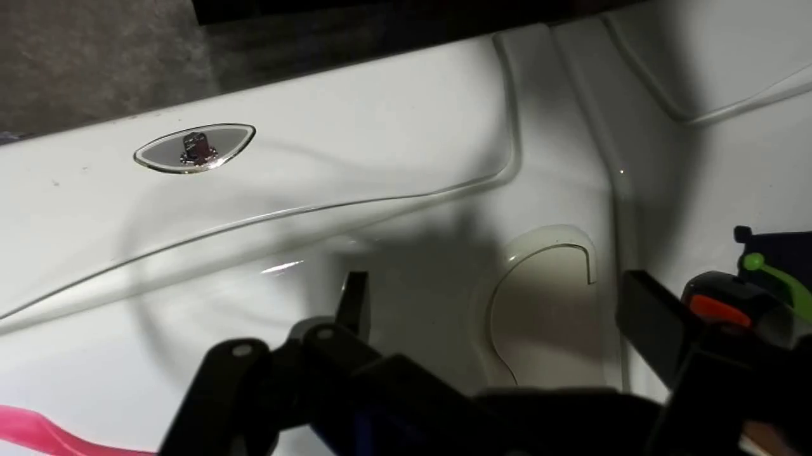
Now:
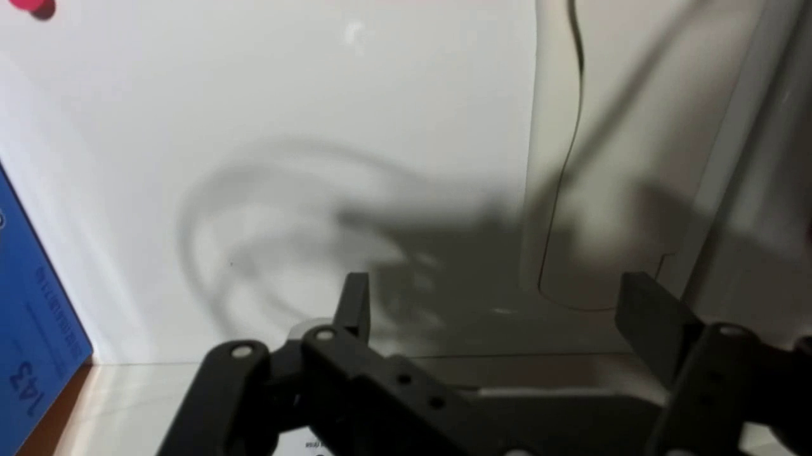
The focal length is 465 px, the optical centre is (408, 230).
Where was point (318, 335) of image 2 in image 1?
on the gripper
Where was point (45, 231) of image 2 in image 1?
out of view
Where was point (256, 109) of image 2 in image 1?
out of view
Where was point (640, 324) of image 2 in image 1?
on the gripper
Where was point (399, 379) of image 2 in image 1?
on the gripper
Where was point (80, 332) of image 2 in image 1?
out of view
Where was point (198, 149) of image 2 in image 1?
out of view
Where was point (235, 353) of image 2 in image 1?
on the gripper
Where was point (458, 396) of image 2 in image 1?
on the gripper
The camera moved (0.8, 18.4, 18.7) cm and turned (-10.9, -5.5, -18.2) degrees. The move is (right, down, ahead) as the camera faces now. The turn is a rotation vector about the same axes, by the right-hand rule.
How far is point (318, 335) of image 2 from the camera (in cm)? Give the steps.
In image 1: it moves with the camera, so can't triangulate
Depth by eye ≈ 11.4 cm
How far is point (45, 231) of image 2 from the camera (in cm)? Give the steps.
In image 1: out of view, so can't triangulate
Depth by eye ≈ 32.6 cm
